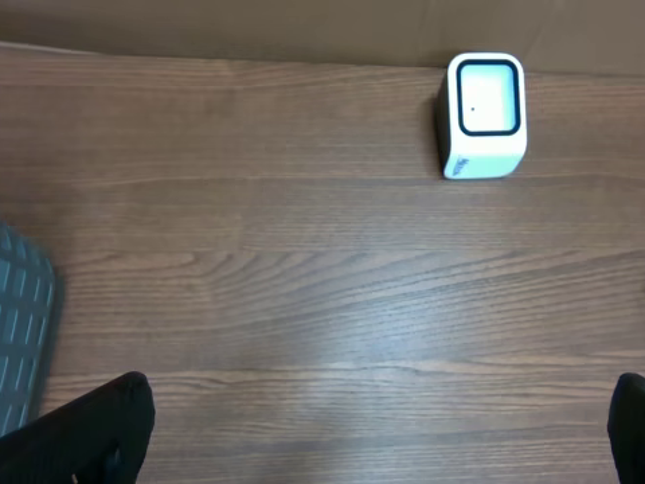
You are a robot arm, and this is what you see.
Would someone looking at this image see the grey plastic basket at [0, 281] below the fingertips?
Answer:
No.
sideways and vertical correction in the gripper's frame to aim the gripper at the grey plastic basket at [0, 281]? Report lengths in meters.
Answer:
0.284 metres to the left / 0.098 metres down.
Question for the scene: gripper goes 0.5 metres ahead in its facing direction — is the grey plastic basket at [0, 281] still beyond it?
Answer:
No.
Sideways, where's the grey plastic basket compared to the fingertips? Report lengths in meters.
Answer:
0.284 metres to the left.
